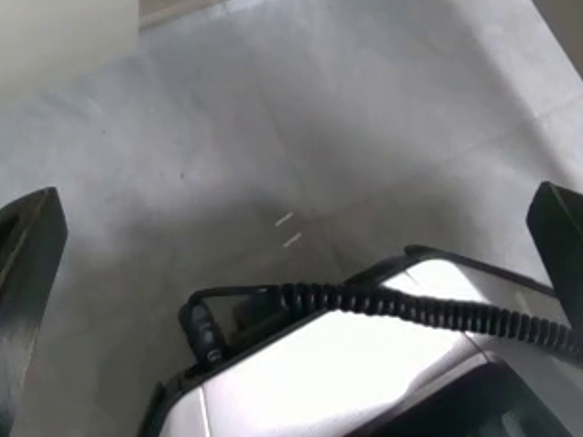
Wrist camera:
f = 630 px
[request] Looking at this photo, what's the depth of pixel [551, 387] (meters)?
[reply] 0.501 meters
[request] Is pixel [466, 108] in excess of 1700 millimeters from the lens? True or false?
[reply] false
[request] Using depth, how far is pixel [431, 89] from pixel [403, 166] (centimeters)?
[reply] 9.8 centimeters
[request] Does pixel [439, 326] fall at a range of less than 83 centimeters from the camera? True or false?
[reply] true
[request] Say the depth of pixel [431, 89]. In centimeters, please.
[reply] 75.0 centimeters
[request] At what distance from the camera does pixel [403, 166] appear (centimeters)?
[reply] 74.1 centimeters
